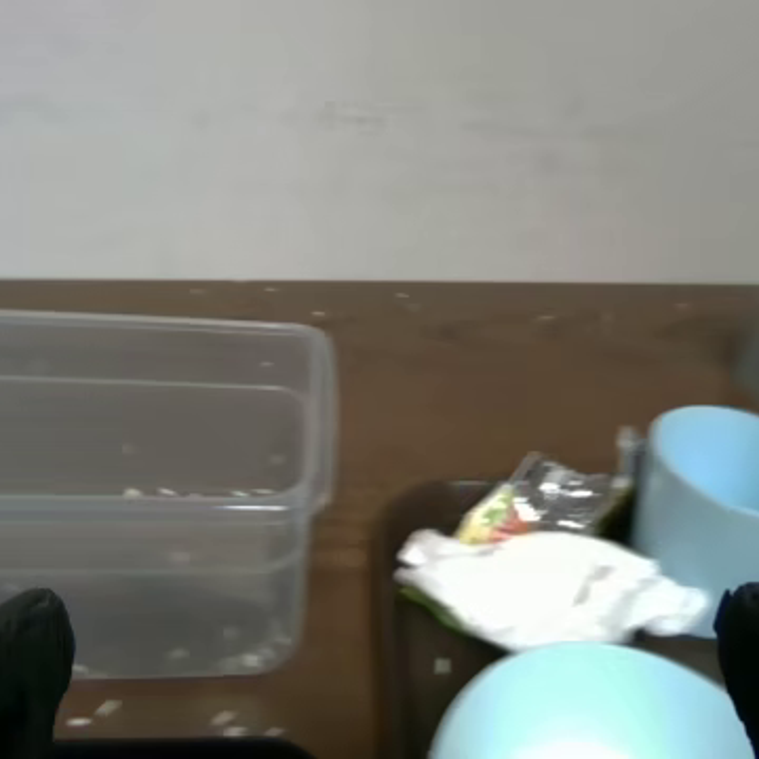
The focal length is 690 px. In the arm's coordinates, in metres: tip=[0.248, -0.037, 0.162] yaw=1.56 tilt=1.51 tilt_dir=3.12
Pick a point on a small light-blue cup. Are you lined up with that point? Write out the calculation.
Small light-blue cup: at (694, 530)
Where the gripper would land, going straight down: below the image
Error right in the image ≈ 0.131 m
Error up in the image ≈ 0.141 m
Image right, in the arm's axes = (cos(yaw), sin(yaw)) = (cos(1.56), sin(1.56)) = (0.011, 1.000)
Image up, in the arm's axes = (-sin(yaw), cos(yaw)) = (-1.000, 0.011)
Move = error right * image right + error up * image up = 0.131 * (0.011, 1.000) + 0.141 * (-1.000, 0.011) = (-0.140, 0.133) m
New position = tip + move = (0.248, -0.037) + (-0.140, 0.133) = (0.108, 0.096) m
Distance to move = sqrt((-0.140)^2 + 0.133^2) = 0.193 m
Lined up (within 0.02 m)? 0.193 >= 0.02, so no
